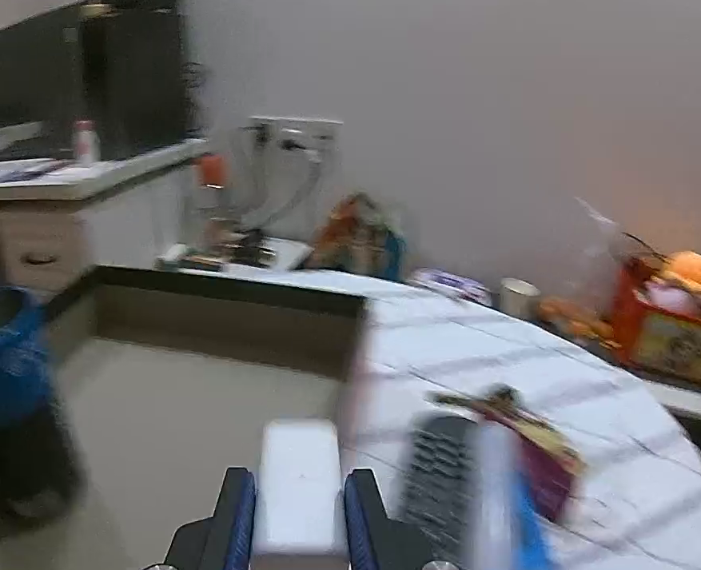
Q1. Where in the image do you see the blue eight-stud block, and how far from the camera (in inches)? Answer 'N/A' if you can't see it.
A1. N/A

Q2. How far away does the point at (507, 525) sit from the point where this was shot (inches)? Number only.
A2. 8.2

Q3. the white block further than 2 in from cam
Reply YES or NO. Answer 'N/A' if you can't see it.
A3. YES

